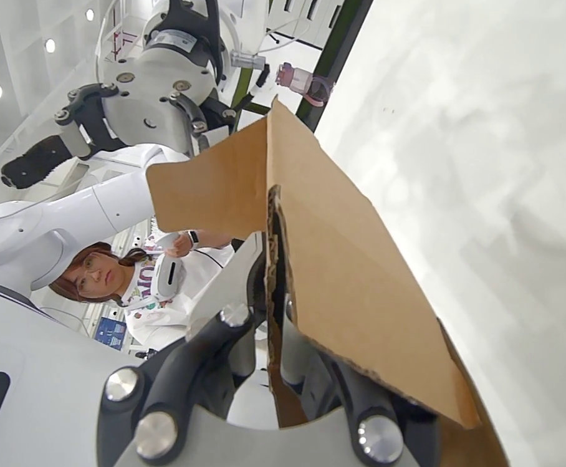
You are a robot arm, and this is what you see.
Could you work out the distance between the spot at pixel column 564, row 78 and the carton at column 340, row 262? In centimetres, please.
Approximately 21.8 cm.

Compute the norm of the vector from the spot at pixel column 30, row 250 to the spot at pixel column 340, row 257. In centimetres, please.
Approximately 53.6 cm.

camera to the carton at column 340, row 262 distance pls
In centimetres, please.
Approximately 8.8 cm.

Let me know the depth of the spot at pixel column 30, row 250. In centimetres, please.
Approximately 43.9 cm.

How much farther off is the spot at pixel column 535, row 303 than the spot at pixel column 340, row 257? In centimetres, please.
Approximately 9.2 cm.

Camera-to-spot at pixel column 548, row 154 range? In centimetres, please.
Approximately 18.3 cm.

